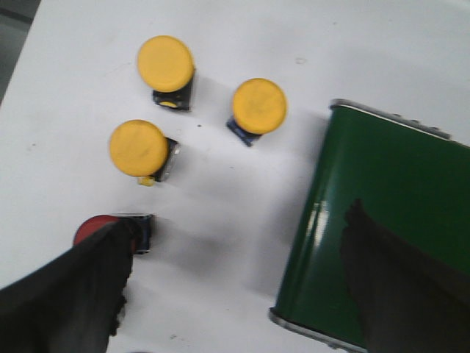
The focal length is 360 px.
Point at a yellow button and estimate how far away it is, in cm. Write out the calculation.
Location: (165, 62)
Edge pixels: (152, 38), (178, 89)
Span in the image = sqrt((178 - 152)^2 + (89 - 38)^2) = 57 px
Physical span ≈ 3.8 cm
Distance = focal length * physical span / span in the image = 360 * 3.8 / 57 = 24.0 cm
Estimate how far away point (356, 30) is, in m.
0.327
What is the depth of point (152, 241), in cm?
30.6
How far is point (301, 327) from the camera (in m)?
0.235
